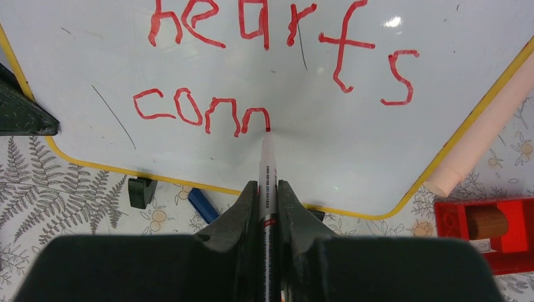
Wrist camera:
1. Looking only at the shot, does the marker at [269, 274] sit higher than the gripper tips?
Nope
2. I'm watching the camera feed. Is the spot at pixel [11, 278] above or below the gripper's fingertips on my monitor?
Below
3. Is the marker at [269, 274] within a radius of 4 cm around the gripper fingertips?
Nope
